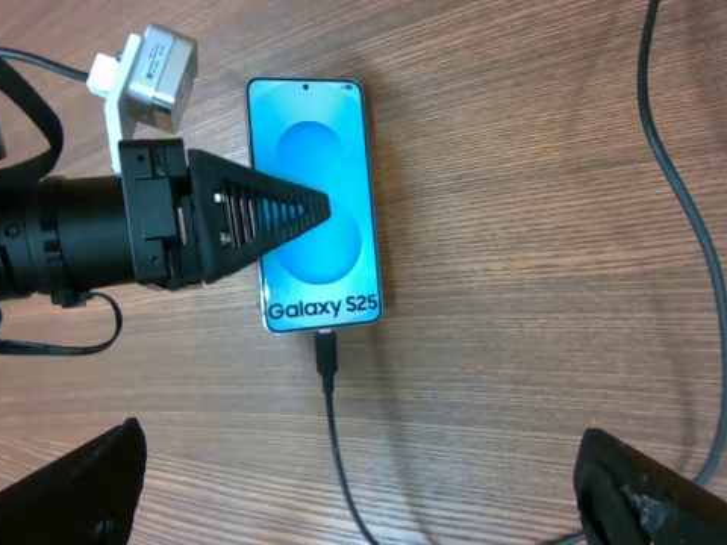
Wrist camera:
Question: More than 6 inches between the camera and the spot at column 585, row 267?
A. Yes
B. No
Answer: A.

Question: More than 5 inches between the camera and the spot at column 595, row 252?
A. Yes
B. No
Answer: A.

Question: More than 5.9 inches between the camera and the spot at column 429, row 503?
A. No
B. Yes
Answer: B.

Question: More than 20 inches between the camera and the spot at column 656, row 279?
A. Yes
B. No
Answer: B.

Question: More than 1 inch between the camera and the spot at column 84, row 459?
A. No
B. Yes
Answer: B.

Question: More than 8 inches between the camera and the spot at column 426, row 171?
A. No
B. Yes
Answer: B.

